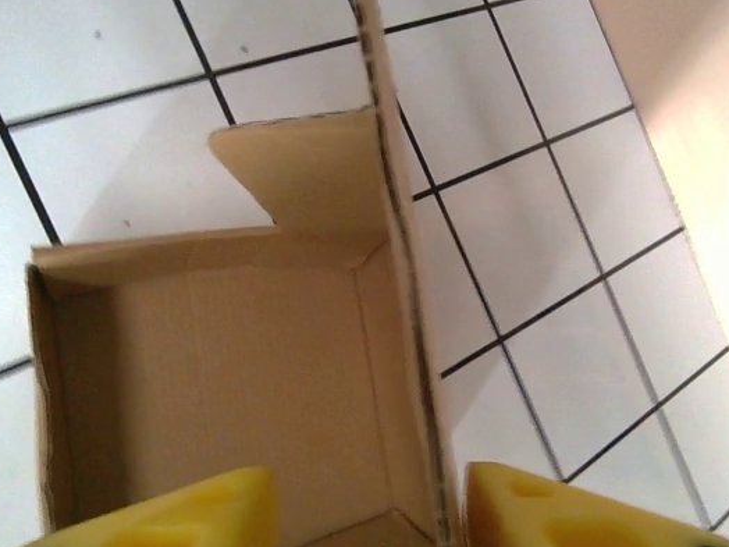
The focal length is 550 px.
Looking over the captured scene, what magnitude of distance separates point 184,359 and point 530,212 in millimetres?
236

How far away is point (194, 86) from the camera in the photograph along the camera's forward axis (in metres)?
0.282

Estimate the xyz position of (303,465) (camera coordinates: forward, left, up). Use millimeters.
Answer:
(268, 30, -95)

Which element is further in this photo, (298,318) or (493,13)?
(493,13)

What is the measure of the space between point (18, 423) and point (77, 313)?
2.02 inches

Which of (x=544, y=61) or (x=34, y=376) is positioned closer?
(x=34, y=376)

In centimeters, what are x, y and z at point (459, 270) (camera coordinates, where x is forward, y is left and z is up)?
(33.2, -5.7, 0.2)

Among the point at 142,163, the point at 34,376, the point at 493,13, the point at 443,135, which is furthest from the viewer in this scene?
the point at 493,13

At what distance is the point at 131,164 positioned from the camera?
263mm

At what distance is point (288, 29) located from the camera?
12.19 inches

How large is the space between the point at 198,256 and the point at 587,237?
0.264 m

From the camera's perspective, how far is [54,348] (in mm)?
230

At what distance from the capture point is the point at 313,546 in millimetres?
263

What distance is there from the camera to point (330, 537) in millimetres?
270

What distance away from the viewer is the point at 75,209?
0.249 m

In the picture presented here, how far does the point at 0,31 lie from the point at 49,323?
0.136m

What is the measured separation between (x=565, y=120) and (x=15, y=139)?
1.093 feet

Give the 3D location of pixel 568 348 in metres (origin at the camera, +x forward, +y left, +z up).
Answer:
(0.358, -0.133, -0.049)

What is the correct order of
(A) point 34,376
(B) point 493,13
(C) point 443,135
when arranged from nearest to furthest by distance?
(A) point 34,376, (C) point 443,135, (B) point 493,13

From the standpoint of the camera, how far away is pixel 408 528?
275mm

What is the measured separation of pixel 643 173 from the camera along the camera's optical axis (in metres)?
0.413

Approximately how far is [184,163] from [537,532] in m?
0.251

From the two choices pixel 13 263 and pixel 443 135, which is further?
pixel 443 135
